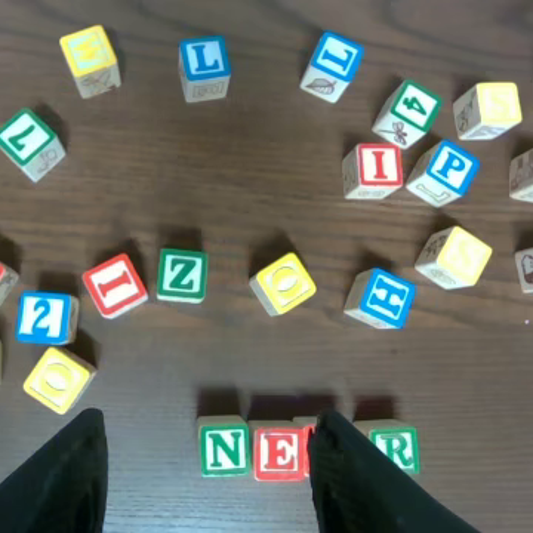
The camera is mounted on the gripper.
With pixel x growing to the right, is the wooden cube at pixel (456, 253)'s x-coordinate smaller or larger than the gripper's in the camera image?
larger
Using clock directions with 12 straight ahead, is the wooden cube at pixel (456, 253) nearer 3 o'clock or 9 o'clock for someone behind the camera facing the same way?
3 o'clock
